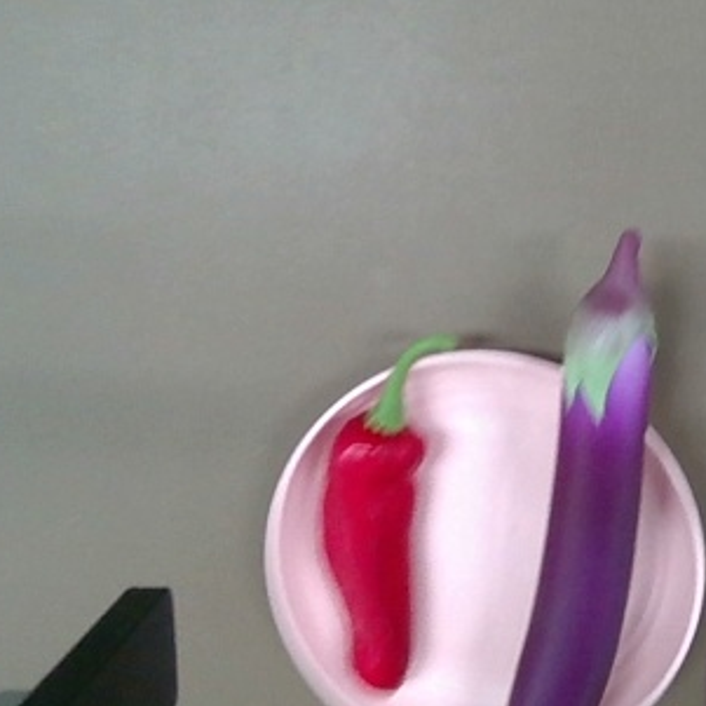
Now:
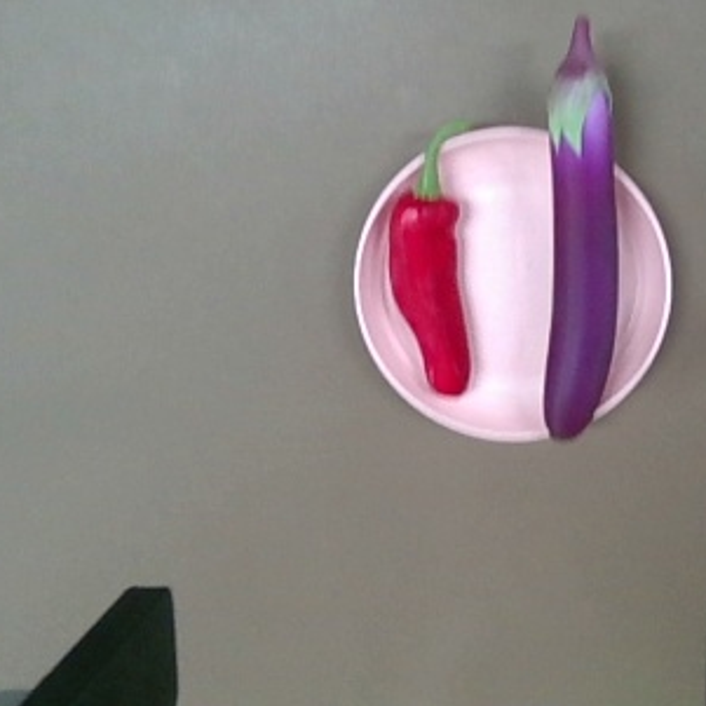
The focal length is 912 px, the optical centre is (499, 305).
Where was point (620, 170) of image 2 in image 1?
[653, 433]
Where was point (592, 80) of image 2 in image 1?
[632, 322]
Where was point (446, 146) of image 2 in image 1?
[422, 363]
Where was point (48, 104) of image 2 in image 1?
out of view
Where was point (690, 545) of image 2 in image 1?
out of view
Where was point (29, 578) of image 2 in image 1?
out of view
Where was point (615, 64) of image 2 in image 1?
[668, 285]
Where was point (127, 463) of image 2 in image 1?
out of view
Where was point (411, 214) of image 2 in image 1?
[359, 450]
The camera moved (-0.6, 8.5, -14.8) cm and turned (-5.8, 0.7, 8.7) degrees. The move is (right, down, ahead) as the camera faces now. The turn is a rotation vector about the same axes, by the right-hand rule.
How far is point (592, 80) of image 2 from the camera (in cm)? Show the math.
In image 1: (632, 322)
Lens distortion: small
With the camera's turn undone = (632, 322) rotated by (5.8, -0.7, -8.7) degrees = (615, 210)
Parallax in y = 210 - 80 = 130 px
Pixels from centre = 210 - 305 = -95 px
Depth = (focal length * move down - pixels from centre * move ahead) / parallax = (912 * 8.5 - (-95) * (-14.8)) / 130 = (7752 - 1406) / 130 = 6346 / 130 = 48.8 cm
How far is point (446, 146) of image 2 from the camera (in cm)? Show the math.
In image 1: (422, 363)
Lens distortion: small
With the camera's turn undone = (422, 363) rotated by (5.8, -0.7, -8.7) degrees = (414, 283)
Parallax in y = 283 - 146 = 137 px
Pixels from centre = 283 - 305 = -22 px
Depth = (focal length * move down - pixels from centre * move ahead) / parallax = (912 * 8.5 - (-22) * (-14.8)) / 137 = (7752 - 325.6) / 137 = 7426.4 / 137 = 54.2 cm
